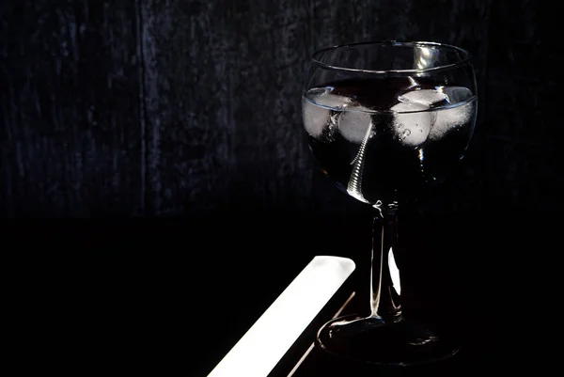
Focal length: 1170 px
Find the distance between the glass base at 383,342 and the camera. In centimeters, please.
57.3 cm
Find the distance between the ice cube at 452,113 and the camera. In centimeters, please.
53.0 cm
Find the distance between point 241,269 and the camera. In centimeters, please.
65.8 cm
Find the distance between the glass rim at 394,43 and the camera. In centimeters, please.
57.3 cm
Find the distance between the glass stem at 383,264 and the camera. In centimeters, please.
59.0 cm
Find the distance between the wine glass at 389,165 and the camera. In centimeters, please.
53.1 cm
